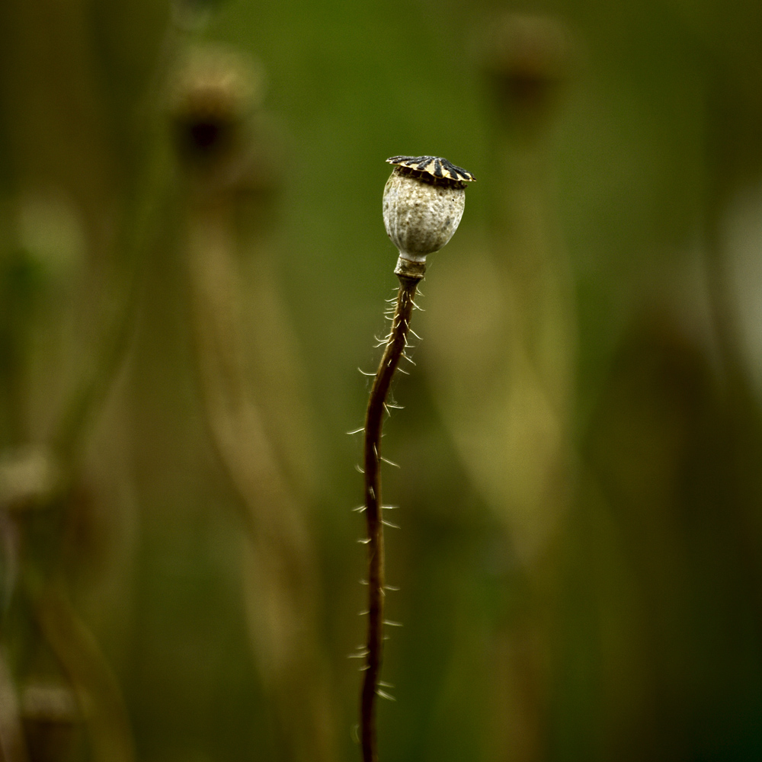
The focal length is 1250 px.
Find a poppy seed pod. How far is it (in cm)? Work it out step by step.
Pixel: (423, 204)
Edge pixels: (409, 260), (434, 157)
Apparent size = √((434 - 409)² + (260 - 157)²) = 106 px
Actual size ≈ 1.3 cm
Distance = focal length · actual size / apparent size = 1250 · 1.3 / 106 = 15.3 cm
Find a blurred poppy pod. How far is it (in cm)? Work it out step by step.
Pixel: (211, 105)
Edge pixels: (194, 163), (226, 50)
Apparent size = √((226 - 194)² + (163 - 50)²) = 117 px
Actual size ≈ 2.2 cm
Distance = focal length · actual size / apparent size = 1250 · 2.2 / 117 = 23.5 cm
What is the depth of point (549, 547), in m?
0.259
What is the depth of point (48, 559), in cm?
20.3
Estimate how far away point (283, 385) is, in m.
0.278
